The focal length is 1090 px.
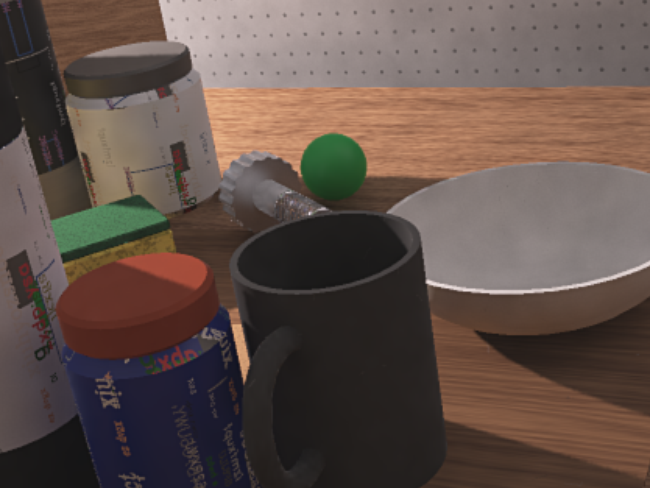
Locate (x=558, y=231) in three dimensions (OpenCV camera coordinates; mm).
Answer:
(125, -7, 581)

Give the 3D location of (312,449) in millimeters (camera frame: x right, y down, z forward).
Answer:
(-5, 76, 404)

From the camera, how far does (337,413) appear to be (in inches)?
15.54

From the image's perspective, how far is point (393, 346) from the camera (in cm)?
39.1

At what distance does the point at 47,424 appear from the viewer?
0.418 meters

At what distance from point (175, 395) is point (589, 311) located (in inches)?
7.48

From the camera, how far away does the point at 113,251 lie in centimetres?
60.8

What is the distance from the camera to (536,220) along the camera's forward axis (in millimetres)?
588

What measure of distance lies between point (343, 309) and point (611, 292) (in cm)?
14.1

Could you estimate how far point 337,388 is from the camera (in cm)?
39.0

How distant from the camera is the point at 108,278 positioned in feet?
1.301

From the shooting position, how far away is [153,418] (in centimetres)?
37.4

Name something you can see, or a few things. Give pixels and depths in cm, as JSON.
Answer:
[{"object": "bolt", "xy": [264, 192], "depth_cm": 64.8}, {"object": "jar", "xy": [142, 127], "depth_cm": 68.7}, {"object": "bowl", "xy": [547, 244], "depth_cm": 57.9}]
